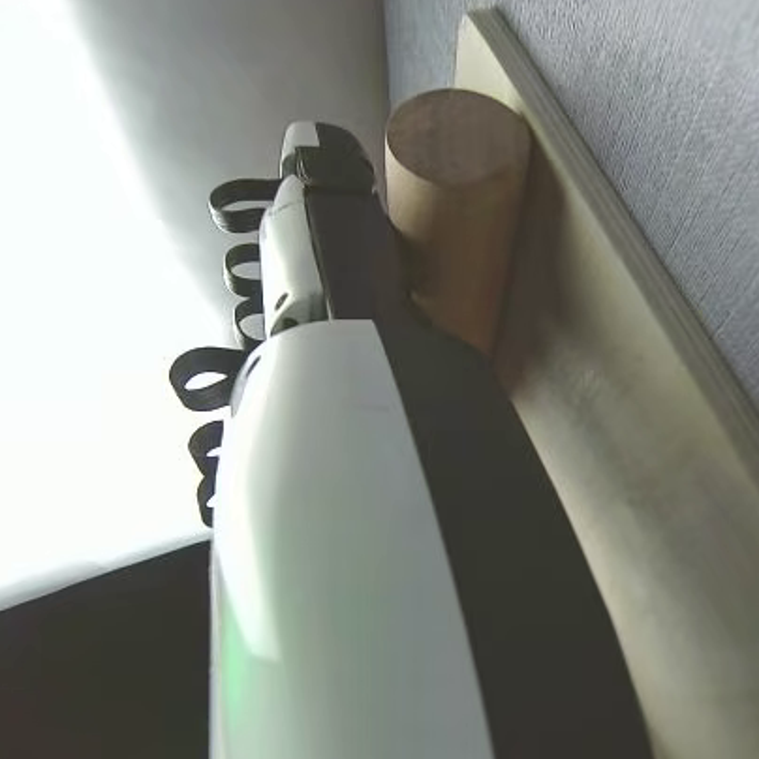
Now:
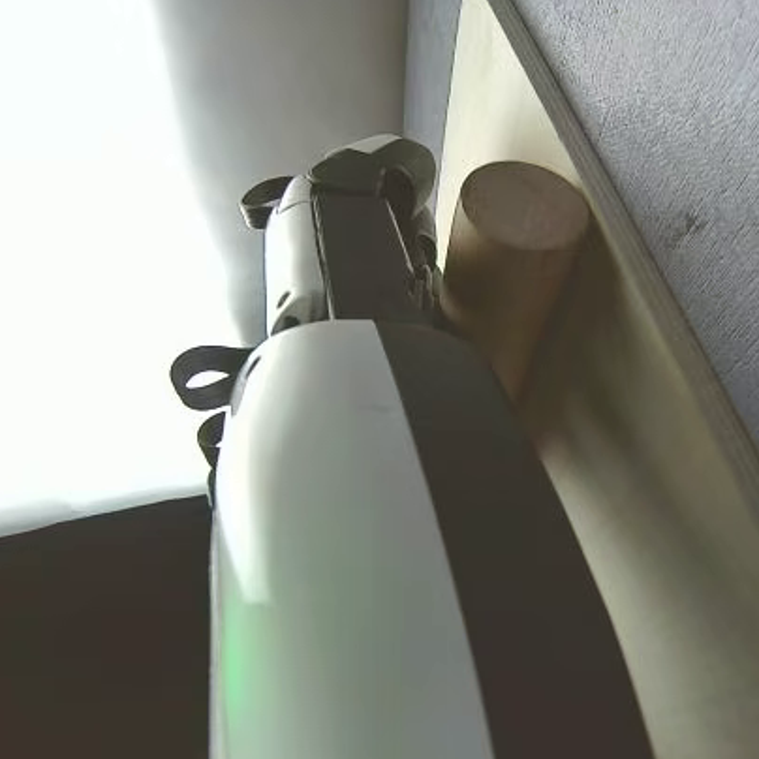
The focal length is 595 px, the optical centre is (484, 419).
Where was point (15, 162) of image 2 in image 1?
out of view
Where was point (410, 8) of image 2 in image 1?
[387, 26]
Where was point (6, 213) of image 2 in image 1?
out of view
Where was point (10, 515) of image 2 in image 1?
[36, 578]
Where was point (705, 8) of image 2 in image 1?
out of view
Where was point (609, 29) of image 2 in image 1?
[681, 118]
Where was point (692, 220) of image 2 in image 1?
out of view
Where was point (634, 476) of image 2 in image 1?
[746, 679]
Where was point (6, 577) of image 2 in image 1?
[42, 640]
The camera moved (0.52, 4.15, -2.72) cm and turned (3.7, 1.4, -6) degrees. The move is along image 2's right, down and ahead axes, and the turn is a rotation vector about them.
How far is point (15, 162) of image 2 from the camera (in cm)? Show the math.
Match in image 1: out of view, so can't triangulate
Depth by eye ≈ 26.2 cm
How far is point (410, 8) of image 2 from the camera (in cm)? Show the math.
Match in image 1: (387, 26)
Lens distortion: too large to triangulate
Depth by eye ≈ 23.4 cm
